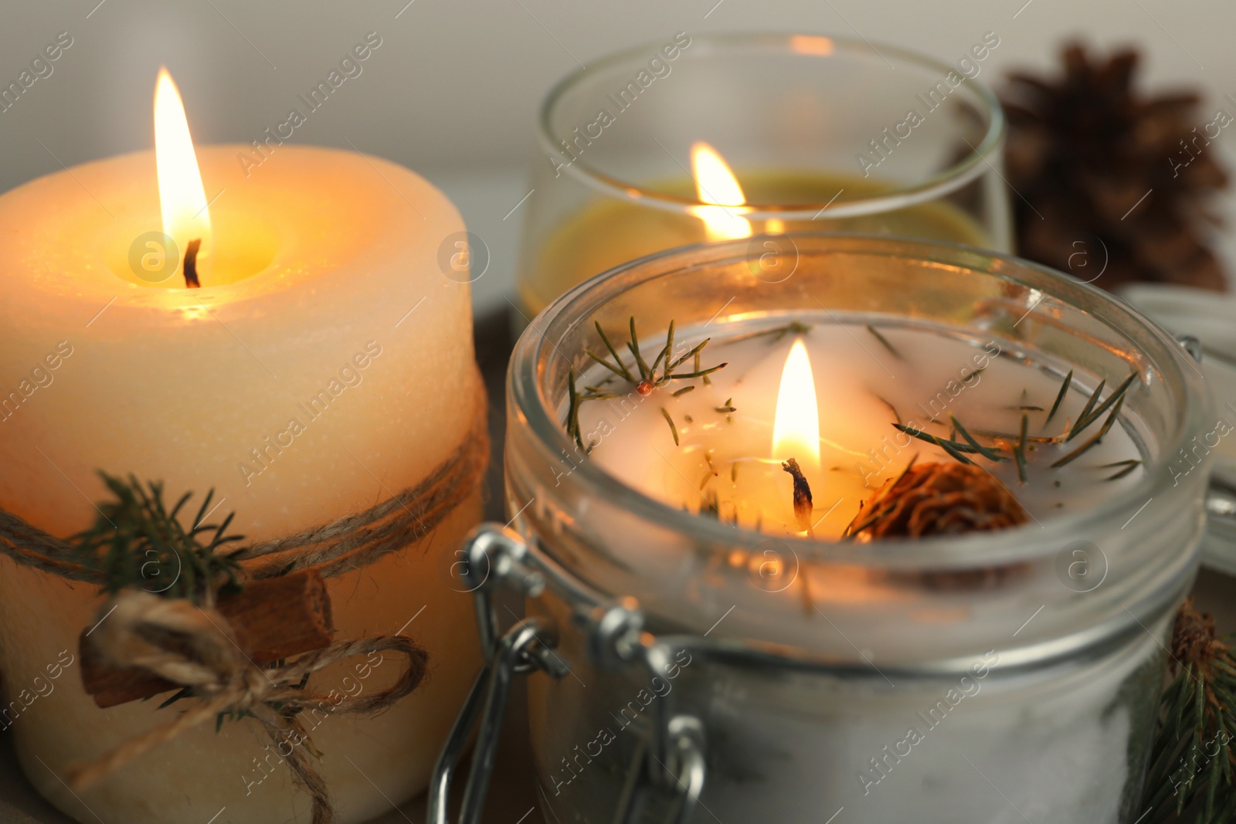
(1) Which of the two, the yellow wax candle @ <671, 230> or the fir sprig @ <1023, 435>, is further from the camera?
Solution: the yellow wax candle
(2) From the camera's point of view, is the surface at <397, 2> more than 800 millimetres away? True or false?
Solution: false
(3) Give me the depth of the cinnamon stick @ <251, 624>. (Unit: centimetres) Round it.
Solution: approx. 22 centimetres
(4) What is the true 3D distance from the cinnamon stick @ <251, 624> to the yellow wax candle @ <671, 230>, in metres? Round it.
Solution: approx. 0.11 metres
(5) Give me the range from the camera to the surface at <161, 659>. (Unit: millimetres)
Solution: approx. 210 millimetres
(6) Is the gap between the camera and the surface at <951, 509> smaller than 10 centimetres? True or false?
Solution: false
